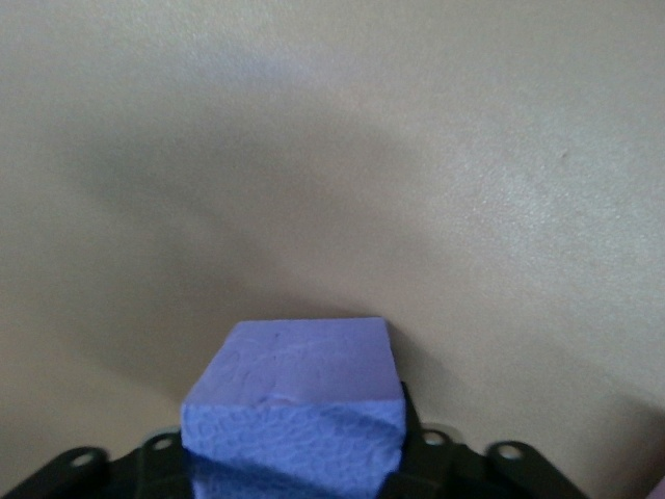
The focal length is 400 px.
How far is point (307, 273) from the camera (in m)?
0.158
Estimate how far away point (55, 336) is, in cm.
17.6
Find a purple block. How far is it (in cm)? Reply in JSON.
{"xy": [298, 399], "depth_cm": 10.7}
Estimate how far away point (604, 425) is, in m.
0.156
